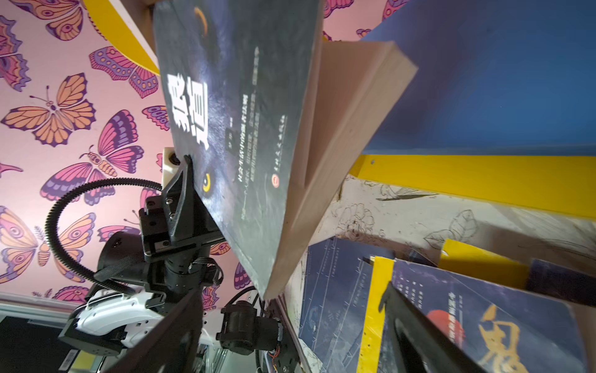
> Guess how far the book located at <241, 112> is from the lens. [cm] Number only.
11.2
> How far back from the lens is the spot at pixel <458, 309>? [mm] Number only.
181
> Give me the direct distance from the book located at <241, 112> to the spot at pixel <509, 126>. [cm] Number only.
16.4
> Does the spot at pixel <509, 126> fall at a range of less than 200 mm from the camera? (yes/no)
yes
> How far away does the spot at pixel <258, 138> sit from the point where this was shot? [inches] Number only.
4.0
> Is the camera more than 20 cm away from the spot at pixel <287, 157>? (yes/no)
no
